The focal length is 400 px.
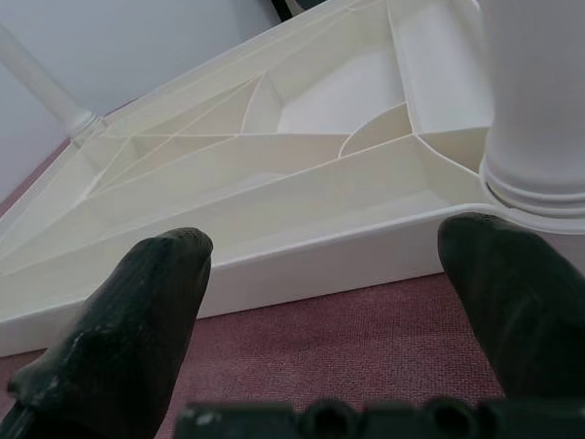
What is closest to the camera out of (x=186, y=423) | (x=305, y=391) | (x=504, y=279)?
(x=186, y=423)

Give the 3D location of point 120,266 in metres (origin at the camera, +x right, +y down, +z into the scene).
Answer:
(-0.034, 0.009, 0.077)

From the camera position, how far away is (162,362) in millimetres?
71

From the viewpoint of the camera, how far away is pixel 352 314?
5.71 inches

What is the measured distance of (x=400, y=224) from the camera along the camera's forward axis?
119 mm

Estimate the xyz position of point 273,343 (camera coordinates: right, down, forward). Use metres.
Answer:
(-0.008, 0.048, 0.155)

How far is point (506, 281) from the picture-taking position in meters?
0.071

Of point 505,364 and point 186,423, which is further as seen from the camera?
point 505,364

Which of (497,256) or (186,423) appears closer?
(186,423)

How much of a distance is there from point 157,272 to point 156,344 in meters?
0.012

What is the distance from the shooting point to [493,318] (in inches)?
3.00

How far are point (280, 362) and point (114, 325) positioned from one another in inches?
3.79

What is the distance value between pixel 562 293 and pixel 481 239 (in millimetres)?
21

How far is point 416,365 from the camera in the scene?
0.404 ft

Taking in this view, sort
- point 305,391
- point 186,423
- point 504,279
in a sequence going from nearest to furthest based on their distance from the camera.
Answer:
1. point 186,423
2. point 504,279
3. point 305,391

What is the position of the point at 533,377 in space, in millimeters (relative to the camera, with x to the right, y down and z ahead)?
(40, 26, 66)

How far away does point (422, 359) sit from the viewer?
123mm

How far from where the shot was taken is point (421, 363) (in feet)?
0.402

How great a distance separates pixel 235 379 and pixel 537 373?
114 millimetres

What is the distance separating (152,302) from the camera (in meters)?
0.067

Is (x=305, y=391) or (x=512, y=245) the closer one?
(x=512, y=245)

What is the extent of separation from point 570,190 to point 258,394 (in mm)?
116

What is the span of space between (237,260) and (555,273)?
96mm
